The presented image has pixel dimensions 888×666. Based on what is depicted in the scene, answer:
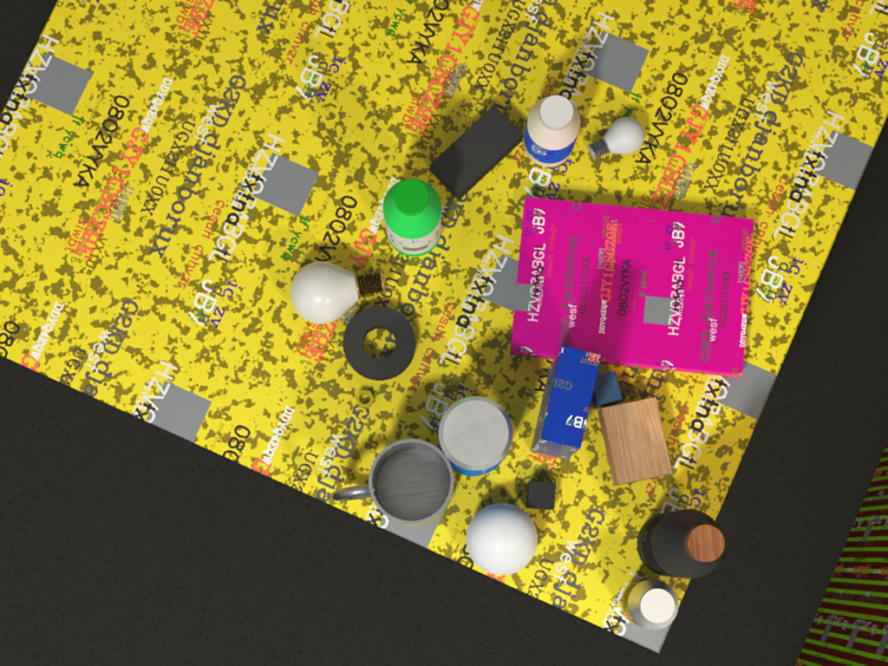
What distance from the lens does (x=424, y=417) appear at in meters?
1.600

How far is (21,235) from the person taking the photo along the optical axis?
162.3 cm

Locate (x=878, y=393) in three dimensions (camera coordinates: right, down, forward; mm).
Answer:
(654, 91, 2510)

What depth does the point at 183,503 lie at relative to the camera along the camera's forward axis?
2.489 m

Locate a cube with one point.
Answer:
(541, 495)

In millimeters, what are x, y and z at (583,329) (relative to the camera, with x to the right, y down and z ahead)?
(132, -4, 1589)

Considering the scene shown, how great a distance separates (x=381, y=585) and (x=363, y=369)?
37.35 inches

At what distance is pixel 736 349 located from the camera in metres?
1.586

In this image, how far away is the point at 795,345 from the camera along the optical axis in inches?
99.20

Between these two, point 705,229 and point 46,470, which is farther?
point 46,470

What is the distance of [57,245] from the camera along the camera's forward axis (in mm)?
1622

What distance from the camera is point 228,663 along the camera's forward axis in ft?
8.064

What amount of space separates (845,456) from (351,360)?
1.152 m

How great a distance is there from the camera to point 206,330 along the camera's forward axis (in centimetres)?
161.1

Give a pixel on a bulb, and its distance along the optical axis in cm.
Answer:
[619,139], 160.2 cm

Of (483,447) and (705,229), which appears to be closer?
(483,447)

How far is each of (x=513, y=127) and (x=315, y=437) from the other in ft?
1.162

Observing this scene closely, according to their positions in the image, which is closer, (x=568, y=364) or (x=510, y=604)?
(x=568, y=364)

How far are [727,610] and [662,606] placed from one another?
1.024 meters
